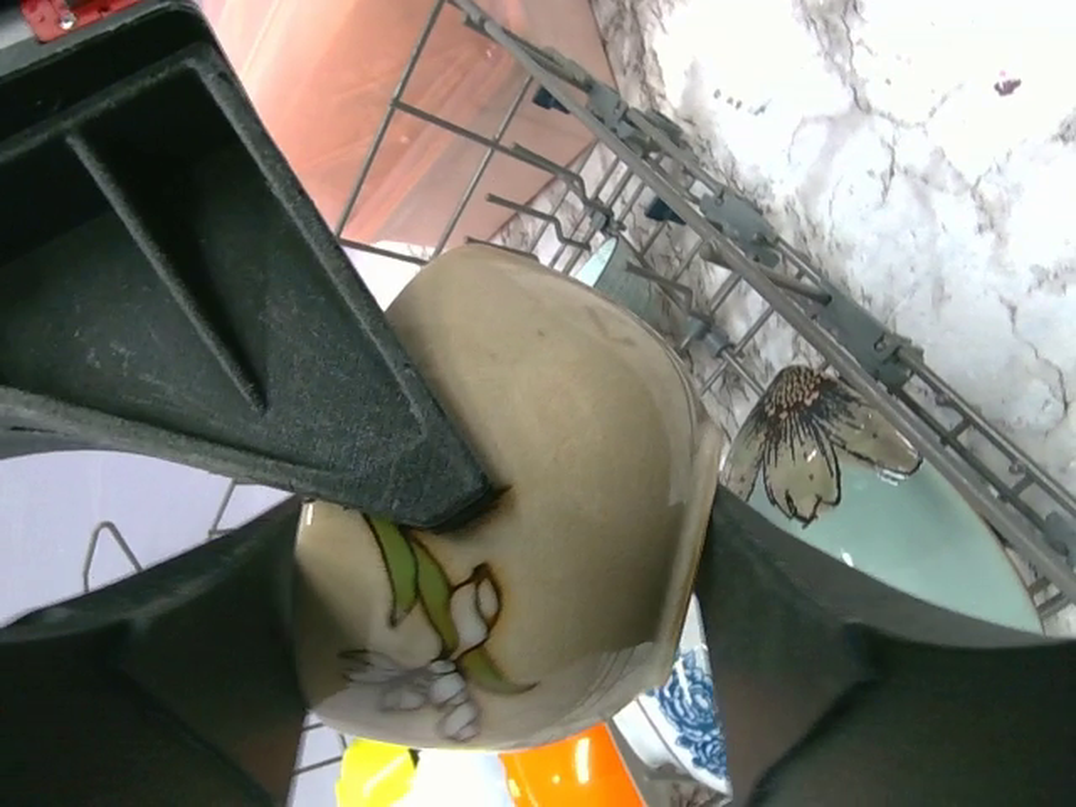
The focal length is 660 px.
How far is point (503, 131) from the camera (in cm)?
40.3
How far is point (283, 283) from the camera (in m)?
0.107
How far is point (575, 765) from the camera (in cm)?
27.6
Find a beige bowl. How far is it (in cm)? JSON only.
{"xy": [510, 631], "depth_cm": 10.7}
